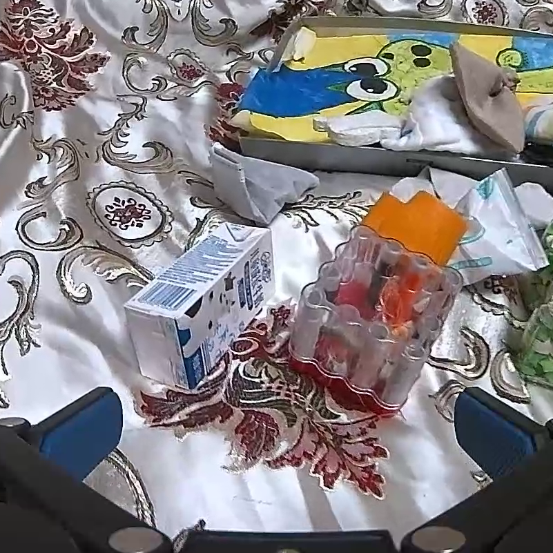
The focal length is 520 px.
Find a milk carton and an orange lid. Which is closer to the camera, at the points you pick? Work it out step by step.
Milk carton: pixel (199, 302), depth ≈ 28.0 cm
Orange lid: pixel (417, 226), depth ≈ 31.5 cm
Comparison: 28.0 < 31.5
Closer: milk carton
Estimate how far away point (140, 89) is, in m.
0.57
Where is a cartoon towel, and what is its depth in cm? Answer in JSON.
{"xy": [351, 74], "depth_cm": 57.2}
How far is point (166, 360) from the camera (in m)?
0.28
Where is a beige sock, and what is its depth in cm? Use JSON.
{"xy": [486, 102], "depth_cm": 40.8}
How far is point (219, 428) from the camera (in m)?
0.24
